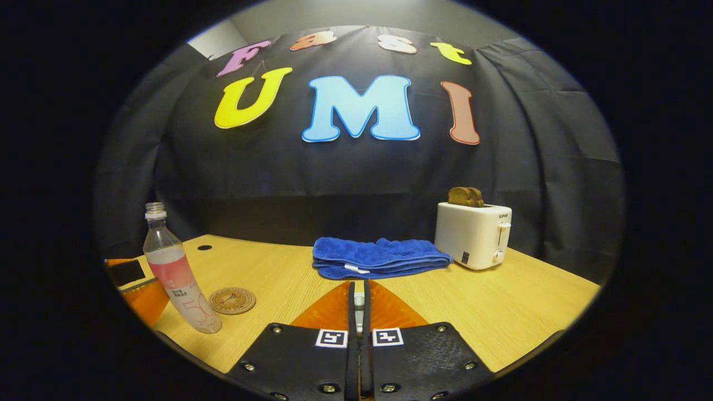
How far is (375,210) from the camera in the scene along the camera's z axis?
21.73 inches

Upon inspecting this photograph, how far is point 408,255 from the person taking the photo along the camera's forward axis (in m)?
0.40

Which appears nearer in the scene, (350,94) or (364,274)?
(364,274)

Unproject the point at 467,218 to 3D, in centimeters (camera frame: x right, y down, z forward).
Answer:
(25.6, 3.3, 36.0)

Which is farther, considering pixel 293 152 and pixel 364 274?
pixel 293 152

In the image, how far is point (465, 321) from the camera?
16.9 centimetres

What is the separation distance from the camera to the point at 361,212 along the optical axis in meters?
0.55

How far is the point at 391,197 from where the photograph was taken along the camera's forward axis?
1.799ft

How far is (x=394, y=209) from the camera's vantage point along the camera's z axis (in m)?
0.55

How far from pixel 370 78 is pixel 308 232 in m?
0.68

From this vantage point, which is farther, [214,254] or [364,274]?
[214,254]

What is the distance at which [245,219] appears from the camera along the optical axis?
1.822ft

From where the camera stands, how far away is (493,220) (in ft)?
0.98

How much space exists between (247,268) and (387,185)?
18.82 inches

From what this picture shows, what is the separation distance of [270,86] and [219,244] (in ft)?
2.25

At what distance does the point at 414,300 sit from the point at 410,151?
479mm

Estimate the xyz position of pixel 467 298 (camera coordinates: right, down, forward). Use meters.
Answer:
(0.191, 0.184, 0.229)
